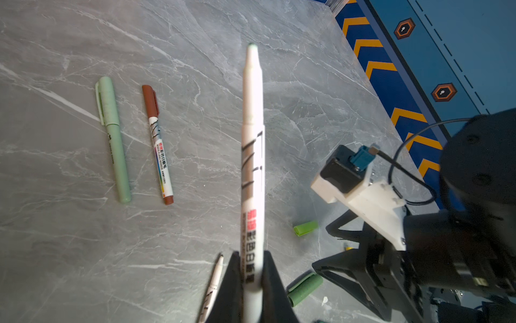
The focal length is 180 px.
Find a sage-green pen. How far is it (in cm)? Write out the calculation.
Location: (104, 91)
Opposite edges: (102, 77), (123, 202)
Size in pixels = sqrt((123 - 102)^2 + (202 - 77)^2) = 127 px
Actual size ≈ 13.5 cm
Distance from the camera = focal length * actual size / size in pixels = 180 * 13.5 / 127 = 19.1 cm
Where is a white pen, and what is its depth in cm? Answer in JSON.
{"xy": [253, 129], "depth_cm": 7.2}
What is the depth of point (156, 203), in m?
0.201
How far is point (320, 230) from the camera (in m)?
0.291
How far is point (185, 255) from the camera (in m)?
0.198
